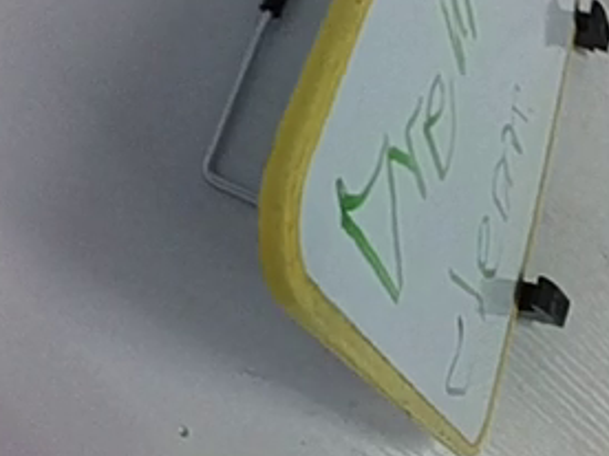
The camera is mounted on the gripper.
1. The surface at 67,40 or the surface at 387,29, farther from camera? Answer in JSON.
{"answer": "surface at 67,40"}
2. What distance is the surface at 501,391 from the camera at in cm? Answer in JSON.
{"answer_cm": 32.0}
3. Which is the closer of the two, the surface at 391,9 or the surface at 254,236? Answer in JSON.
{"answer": "surface at 391,9"}
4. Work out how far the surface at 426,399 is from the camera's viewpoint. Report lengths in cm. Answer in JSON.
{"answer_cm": 20.6}
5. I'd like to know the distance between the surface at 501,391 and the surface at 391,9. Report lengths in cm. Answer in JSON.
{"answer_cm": 22.5}
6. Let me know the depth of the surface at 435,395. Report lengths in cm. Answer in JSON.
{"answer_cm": 21.4}
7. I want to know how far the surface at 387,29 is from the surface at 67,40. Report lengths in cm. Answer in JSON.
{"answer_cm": 24.2}
